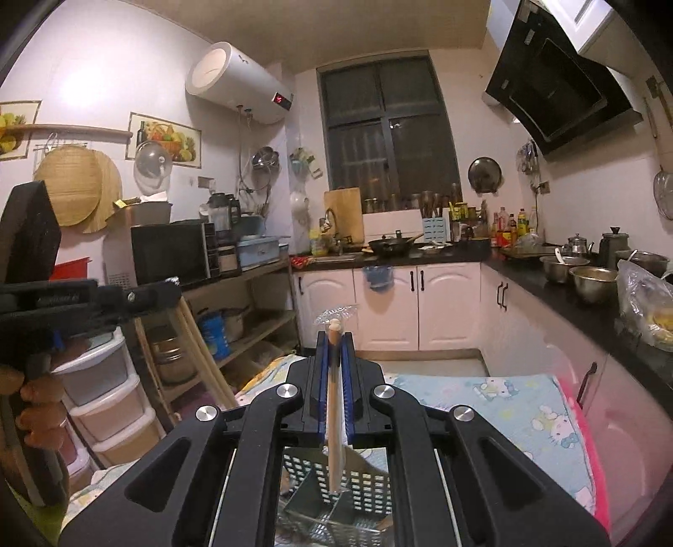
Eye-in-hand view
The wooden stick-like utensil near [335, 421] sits 0.4 feet from the camera.
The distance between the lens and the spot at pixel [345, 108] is 7.0 feet.
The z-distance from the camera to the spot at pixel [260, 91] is 4.6 feet.
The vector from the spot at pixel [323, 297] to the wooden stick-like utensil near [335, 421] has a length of 5.4 feet.
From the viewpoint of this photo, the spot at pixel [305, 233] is 7.2 feet away.
